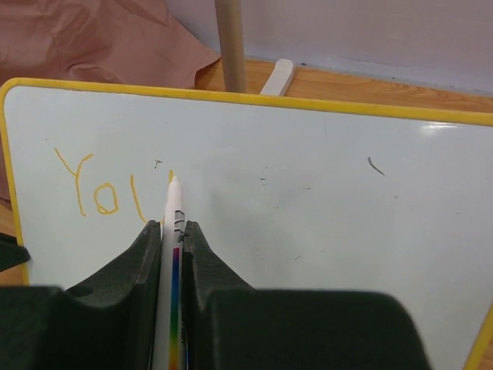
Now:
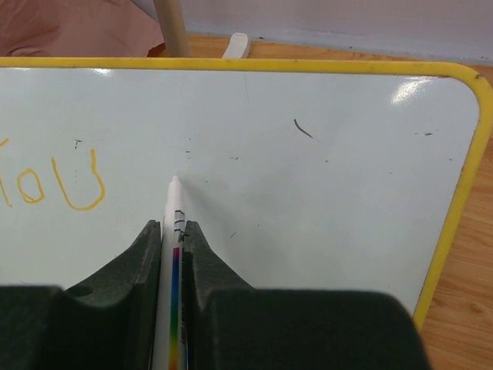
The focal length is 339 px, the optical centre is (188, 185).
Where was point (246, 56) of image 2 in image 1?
[289, 82]
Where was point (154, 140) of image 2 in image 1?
[231, 166]
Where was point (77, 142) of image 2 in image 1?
[157, 163]
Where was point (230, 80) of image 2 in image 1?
[310, 118]
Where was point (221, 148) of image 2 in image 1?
[295, 178]
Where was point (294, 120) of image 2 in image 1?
[368, 158]
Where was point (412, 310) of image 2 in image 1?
[471, 344]
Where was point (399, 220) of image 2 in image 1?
[463, 257]
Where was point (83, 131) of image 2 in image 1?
[165, 153]
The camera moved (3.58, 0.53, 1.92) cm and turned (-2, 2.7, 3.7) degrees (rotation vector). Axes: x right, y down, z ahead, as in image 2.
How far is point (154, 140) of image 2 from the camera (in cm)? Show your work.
In image 1: (231, 166)
Lens distortion: small
With the camera's turn undone = (231, 166) rotated by (2, -2.7, -3.7) degrees = (213, 152)
Parallax in x = 213 - 154 = 59 px
Pixels from centre = 213 - 188 = 25 px
Depth = (focal length * move right - pixels from centre * move ahead) / parallax = (339 * 3.58 - 25 * 1.92) / 59 = (1213.62 - 48) / 59 = 1165.62 / 59 = 19.8 cm
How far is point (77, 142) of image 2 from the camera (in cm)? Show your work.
In image 1: (157, 163)
Lens distortion: small
With the camera's turn undone = (157, 163) rotated by (2, -2.7, -3.7) degrees = (139, 154)
Parallax in x = 139 - 77 = 62 px
Pixels from centre = 139 - 188 = -49 px
Depth = (focal length * move right - pixels from centre * move ahead) / parallax = (339 * 3.58 - (-49) * 1.92) / 62 = (1213.62 - (-94.08)) / 62 = 1307.7 / 62 = 21.1 cm
